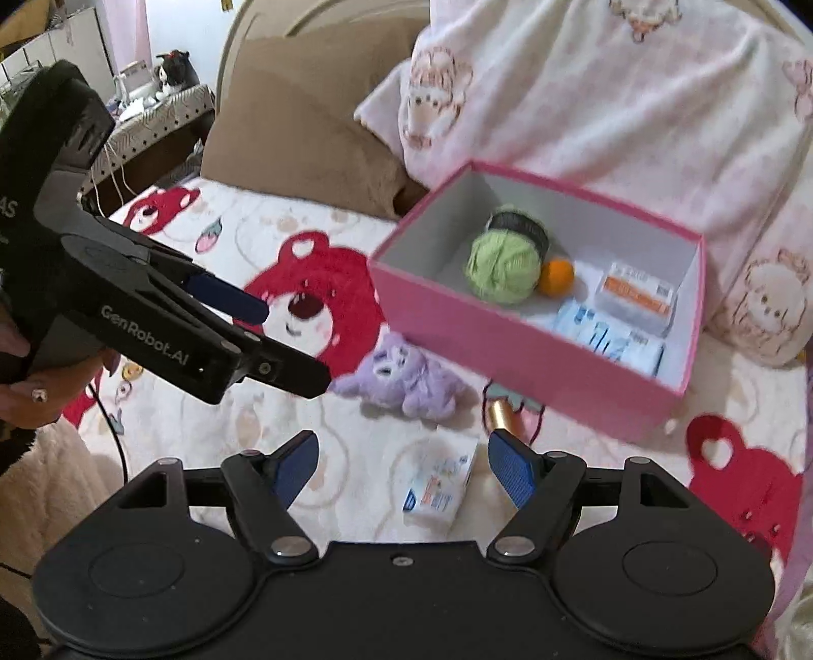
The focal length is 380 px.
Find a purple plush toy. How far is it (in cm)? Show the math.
Pixel: (396, 376)
Edges: (361, 361), (461, 393)
Size in pixels = sqrt((461 - 361)**2 + (393 - 361)**2) = 105 px
Actual size ~ 9.8 cm
Depth = focal length * actual size / size in pixels = 380 * 9.8 / 105 = 35.5 cm
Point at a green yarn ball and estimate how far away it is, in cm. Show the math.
Pixel: (503, 266)
Edges: (469, 256), (539, 278)
Size in pixels = sqrt((539 - 469)**2 + (278 - 256)**2) = 73 px
Actual size ~ 7.5 cm
Depth = focal length * actual size / size in pixels = 380 * 7.5 / 73 = 39.0 cm
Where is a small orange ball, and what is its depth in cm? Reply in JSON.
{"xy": [557, 275], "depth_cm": 37.4}
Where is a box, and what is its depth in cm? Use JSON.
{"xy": [427, 299], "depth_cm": 31.2}
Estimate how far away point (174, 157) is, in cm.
115.1
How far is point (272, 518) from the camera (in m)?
0.06
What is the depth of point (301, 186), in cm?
57.1
